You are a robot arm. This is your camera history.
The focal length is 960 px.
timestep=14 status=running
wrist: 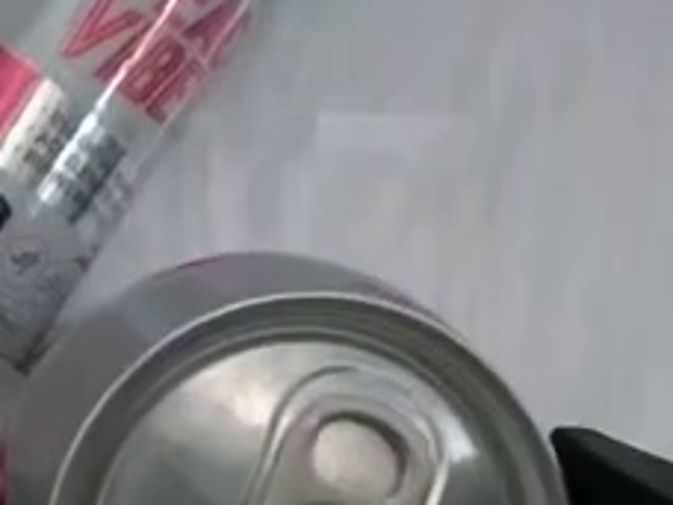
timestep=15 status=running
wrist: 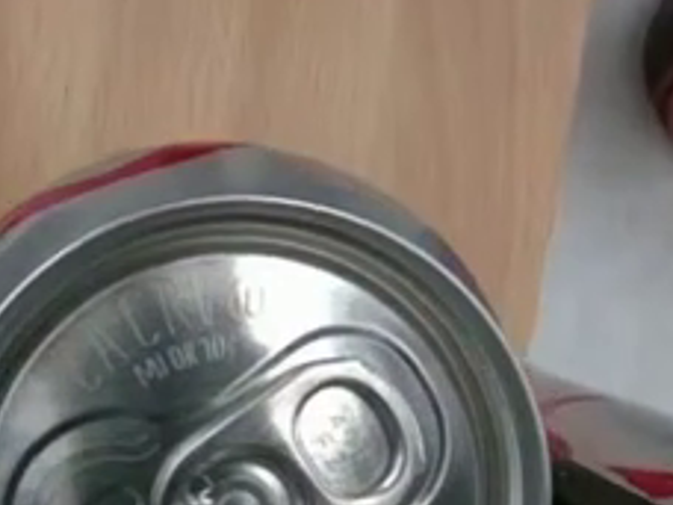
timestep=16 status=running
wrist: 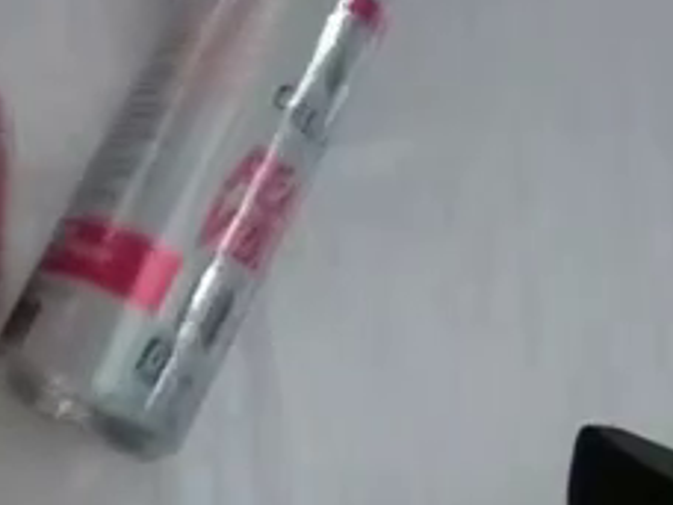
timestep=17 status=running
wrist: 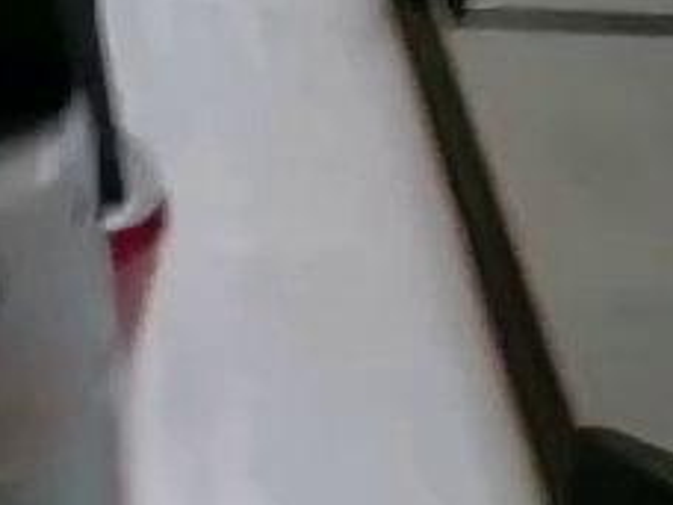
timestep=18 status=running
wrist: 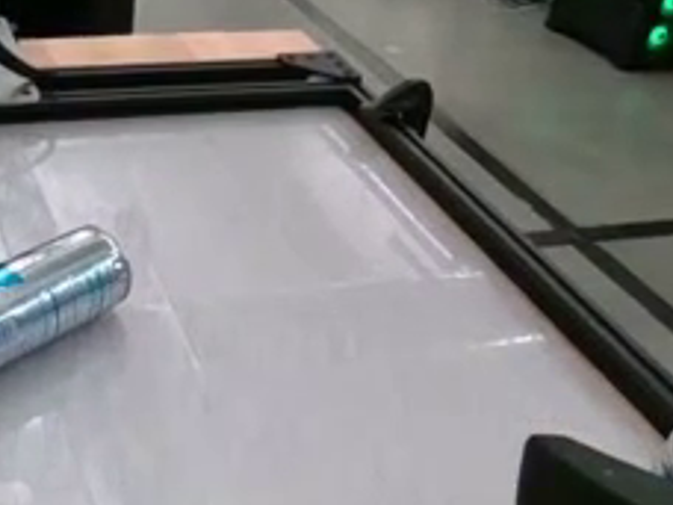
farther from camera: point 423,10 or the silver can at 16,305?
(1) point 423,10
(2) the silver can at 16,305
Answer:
1
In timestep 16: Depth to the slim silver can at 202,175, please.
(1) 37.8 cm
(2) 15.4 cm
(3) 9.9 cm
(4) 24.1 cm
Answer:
4
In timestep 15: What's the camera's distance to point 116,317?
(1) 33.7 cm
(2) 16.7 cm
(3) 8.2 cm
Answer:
3
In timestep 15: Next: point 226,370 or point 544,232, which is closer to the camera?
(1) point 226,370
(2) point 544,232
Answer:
1
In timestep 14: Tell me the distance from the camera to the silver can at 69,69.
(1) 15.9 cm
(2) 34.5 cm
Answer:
1
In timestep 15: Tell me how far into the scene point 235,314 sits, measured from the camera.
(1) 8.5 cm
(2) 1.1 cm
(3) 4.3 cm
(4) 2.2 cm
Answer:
1
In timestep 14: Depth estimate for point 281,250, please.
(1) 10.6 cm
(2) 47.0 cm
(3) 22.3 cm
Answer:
3
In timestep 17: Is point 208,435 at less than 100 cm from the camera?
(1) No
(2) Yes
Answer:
2
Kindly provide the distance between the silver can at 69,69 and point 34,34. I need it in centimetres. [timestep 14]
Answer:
0.8 cm
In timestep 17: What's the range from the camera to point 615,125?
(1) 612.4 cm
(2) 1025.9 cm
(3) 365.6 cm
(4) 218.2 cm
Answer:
4
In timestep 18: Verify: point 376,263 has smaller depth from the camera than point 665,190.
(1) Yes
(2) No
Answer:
1
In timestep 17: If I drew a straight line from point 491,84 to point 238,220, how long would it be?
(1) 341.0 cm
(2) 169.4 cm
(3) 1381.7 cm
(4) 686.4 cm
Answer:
2
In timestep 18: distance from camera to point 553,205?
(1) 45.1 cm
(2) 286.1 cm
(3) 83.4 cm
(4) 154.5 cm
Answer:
2
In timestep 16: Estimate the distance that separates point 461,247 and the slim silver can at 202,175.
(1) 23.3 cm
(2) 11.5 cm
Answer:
2
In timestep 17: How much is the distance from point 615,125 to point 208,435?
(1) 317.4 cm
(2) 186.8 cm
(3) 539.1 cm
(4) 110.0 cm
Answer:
2
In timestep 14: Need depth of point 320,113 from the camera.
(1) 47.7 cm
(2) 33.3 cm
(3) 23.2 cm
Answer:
3
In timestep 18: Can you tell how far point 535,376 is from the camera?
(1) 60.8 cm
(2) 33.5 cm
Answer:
1
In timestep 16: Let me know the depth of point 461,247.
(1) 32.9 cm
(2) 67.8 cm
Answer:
1
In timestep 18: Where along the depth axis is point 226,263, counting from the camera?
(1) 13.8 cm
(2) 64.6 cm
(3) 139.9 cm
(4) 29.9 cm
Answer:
2
